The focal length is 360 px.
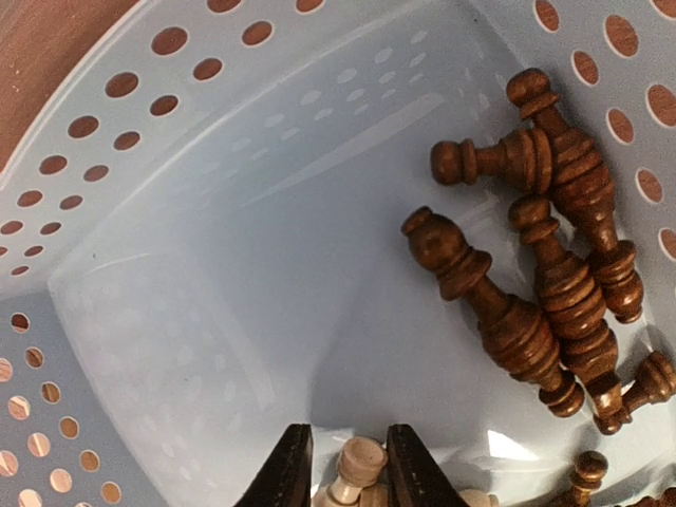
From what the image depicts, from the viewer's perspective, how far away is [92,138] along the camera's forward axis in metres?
0.071

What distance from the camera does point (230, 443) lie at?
0.345ft

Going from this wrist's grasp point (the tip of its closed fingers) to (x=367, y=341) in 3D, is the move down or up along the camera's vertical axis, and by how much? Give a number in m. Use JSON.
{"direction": "up", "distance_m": 0.030}

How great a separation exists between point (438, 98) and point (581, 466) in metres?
0.114

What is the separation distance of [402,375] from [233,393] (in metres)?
0.053

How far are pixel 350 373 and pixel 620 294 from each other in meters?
0.075

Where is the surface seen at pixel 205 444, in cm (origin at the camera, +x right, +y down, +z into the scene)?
(-4.8, 6.8, 10.7)

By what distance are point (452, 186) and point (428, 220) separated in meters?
0.015

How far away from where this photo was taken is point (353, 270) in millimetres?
93

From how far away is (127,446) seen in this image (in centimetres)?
11.4

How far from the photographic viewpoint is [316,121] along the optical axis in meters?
0.092

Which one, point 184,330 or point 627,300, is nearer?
point 627,300

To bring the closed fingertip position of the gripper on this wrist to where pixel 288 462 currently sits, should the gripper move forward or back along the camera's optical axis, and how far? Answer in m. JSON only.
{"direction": "back", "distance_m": 0.021}

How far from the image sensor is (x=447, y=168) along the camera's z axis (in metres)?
0.077

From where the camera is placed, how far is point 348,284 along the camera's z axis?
0.308 ft

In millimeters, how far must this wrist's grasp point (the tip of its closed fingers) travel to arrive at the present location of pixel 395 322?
38

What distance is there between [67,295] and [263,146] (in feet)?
0.341

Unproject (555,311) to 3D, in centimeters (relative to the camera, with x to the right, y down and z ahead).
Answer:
(5.0, 1.4, 7.4)

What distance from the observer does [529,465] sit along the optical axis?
0.286ft

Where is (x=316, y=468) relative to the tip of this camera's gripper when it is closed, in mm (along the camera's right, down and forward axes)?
(-10, 15, 8)

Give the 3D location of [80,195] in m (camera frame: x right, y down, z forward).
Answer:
(-0.078, -0.016, 0.086)

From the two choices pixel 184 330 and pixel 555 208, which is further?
pixel 184 330

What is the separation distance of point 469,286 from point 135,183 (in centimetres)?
10.0

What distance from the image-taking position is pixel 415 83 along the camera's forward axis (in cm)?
8.6
